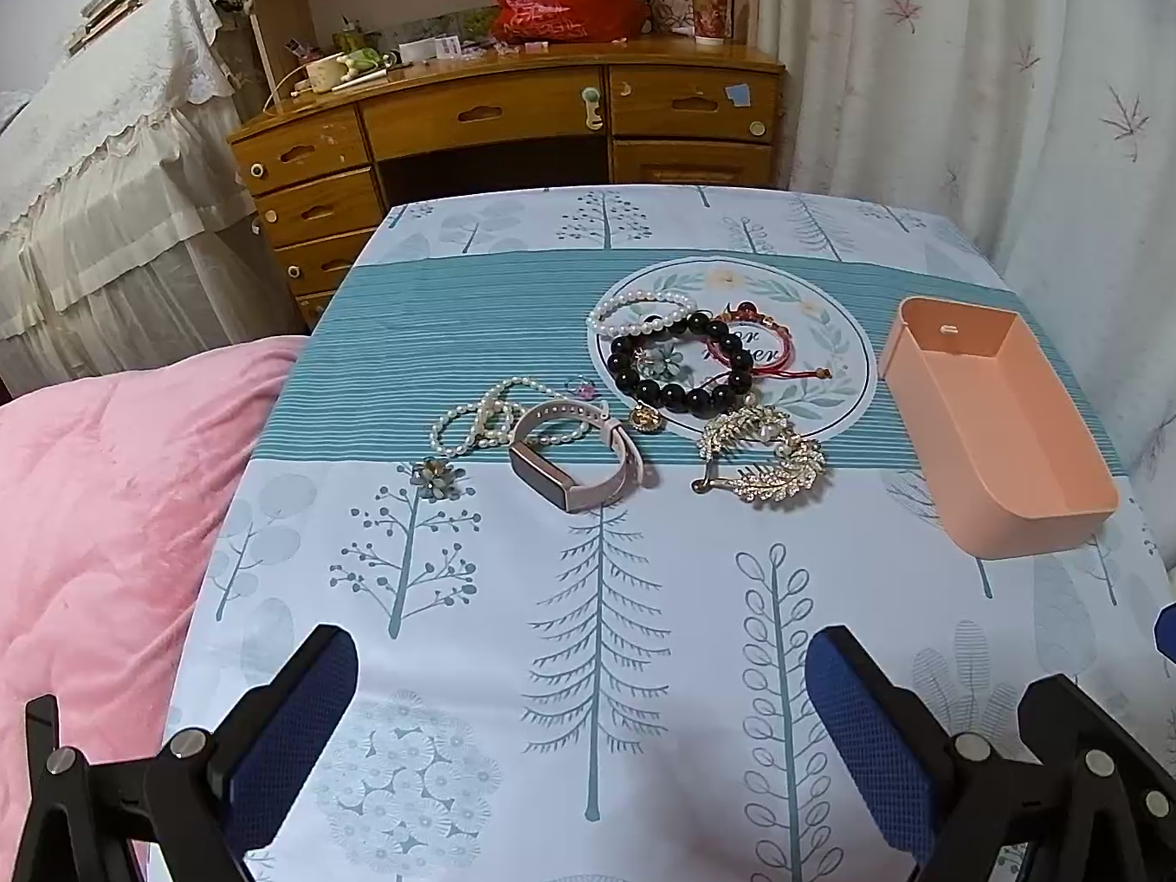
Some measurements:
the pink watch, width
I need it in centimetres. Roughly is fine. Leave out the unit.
6
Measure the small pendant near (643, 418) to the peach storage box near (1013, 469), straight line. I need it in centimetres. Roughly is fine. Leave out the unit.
25
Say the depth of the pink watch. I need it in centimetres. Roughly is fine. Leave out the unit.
26
